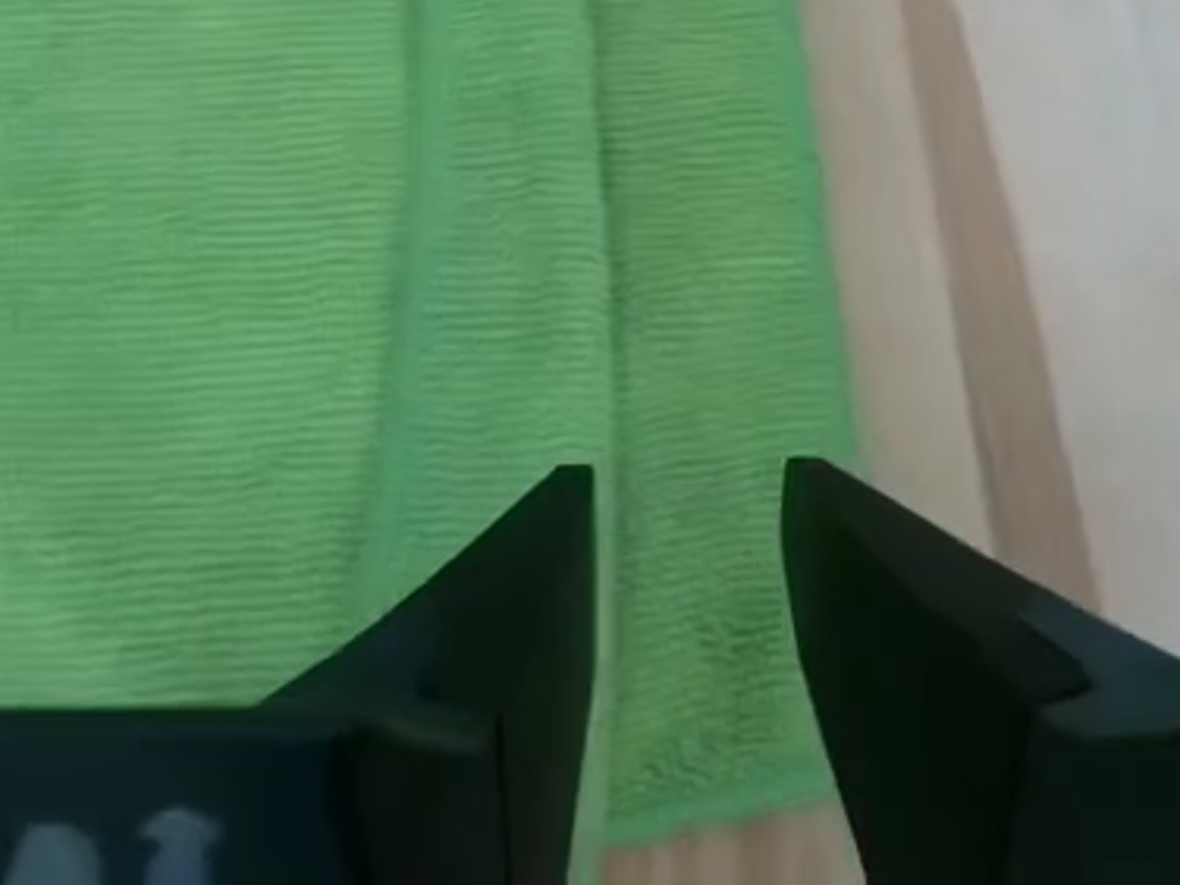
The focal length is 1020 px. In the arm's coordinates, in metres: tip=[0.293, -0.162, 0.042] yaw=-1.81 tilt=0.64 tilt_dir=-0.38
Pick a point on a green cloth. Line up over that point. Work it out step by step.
Green cloth: at (199, 167)
Where the gripper would land: (629, 544)
Error right in the image ≈ -0.068 m
Error up in the image ≈ 0.061 m
Image right, in the arm's axes = (cos(yaw), sin(yaw)) = (cos(-1.81), sin(-1.81)) = (-0.237, -0.972)
Image up, in the arm's axes = (-sin(yaw), cos(yaw)) = (0.972, -0.237)
Move = error right × image right + error up × image up = -0.068 × (-0.237, -0.972) + 0.061 × (0.972, -0.237) = (0.075, 0.052) m
Target = tip + move = (0.293, -0.162) + (0.075, 0.052) = (0.368, -0.110) m
Length of the move = √(0.075² + 0.052²) = 0.091 m
Lined up to begin with (within 0.02 m)? 0.091 ≥ 0.02, so no
